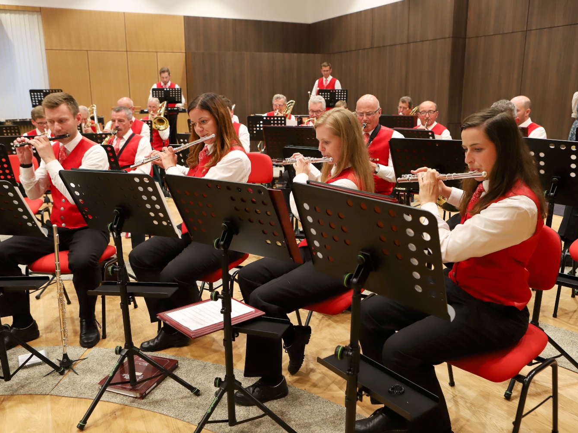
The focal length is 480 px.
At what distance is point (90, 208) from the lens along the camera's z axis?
2312mm

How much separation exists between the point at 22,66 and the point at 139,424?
9976 mm

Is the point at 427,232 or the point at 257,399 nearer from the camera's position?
the point at 427,232

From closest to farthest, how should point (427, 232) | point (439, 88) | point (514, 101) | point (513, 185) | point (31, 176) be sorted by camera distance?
point (427, 232) → point (513, 185) → point (31, 176) → point (514, 101) → point (439, 88)

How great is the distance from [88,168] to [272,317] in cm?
163

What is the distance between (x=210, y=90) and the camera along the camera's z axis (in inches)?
433

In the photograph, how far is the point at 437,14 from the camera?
878 cm

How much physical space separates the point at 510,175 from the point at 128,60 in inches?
414

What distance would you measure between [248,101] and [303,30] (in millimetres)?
2685

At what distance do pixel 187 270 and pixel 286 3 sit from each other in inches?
431

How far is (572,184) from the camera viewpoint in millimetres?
2596

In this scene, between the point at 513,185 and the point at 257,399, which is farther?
the point at 257,399

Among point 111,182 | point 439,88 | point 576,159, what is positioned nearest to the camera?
point 111,182

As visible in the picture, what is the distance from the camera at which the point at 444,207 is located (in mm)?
4447

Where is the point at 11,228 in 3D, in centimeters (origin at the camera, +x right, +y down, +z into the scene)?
(-139, 6, 240)

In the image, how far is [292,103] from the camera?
28.7 feet

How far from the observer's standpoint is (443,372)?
2589 mm

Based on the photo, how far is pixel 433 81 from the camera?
9137 millimetres

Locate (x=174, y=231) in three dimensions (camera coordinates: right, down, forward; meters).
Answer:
(-0.52, 0.07, 2.19)

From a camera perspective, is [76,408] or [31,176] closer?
[76,408]

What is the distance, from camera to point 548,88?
7.71 metres

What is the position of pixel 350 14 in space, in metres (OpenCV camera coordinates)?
(1.38, -4.55, 10.81)

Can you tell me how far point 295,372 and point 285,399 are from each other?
240 mm
